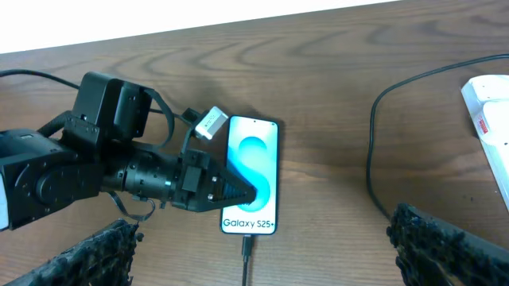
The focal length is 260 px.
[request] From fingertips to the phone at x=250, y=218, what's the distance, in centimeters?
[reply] 25.5 cm
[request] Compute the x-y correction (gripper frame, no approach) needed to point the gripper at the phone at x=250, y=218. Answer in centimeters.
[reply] left by 0.4 cm, down by 16.3 cm
